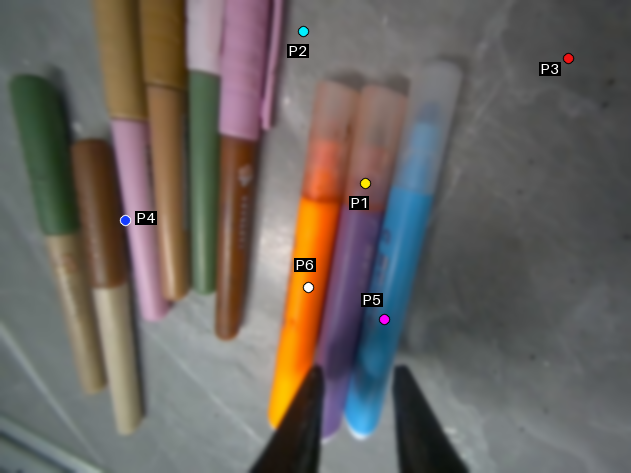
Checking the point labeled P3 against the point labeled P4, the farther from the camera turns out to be the point labeled P4.
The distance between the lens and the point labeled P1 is 8.7 centimeters.
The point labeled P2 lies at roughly 9.2 centimeters from the camera.
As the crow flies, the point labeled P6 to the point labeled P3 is 11.0 centimeters.
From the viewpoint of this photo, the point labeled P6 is 10.1 centimeters away.
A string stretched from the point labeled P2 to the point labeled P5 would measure 9.9 centimeters.
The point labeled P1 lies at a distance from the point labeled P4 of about 10.9 centimeters.
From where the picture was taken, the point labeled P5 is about 9.4 centimeters away.
